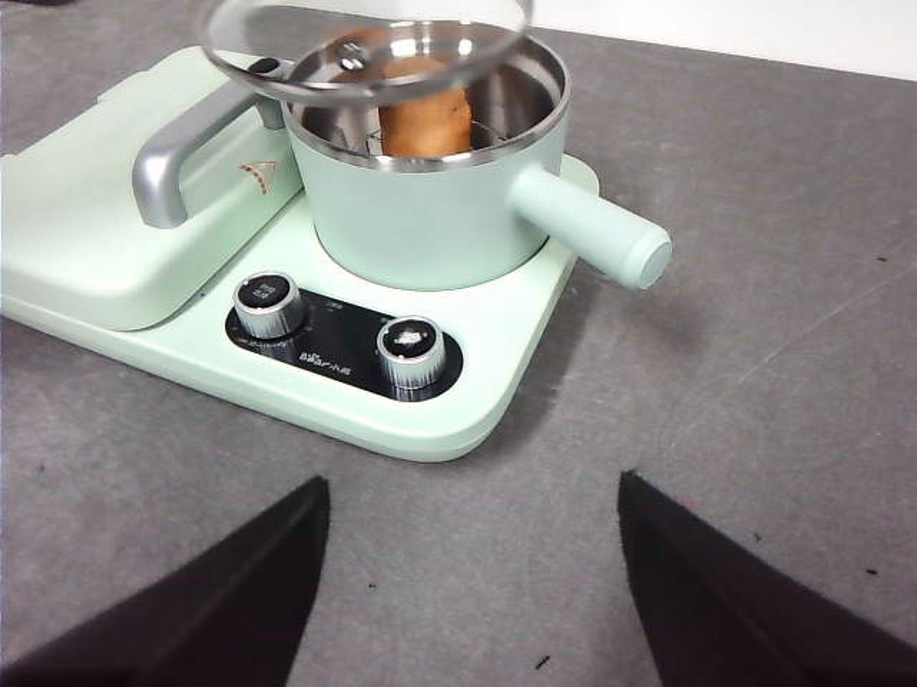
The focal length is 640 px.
[INFO] forward reach from fingertips to the chrome handle: 0.249 metres
[INFO] lateral gap from the jaws to the chrome handle: left: 0.160 metres
[INFO] the lid side relative to gripper (left/right): left
[INFO] forward reach from fingertips to the lid: 0.320 metres
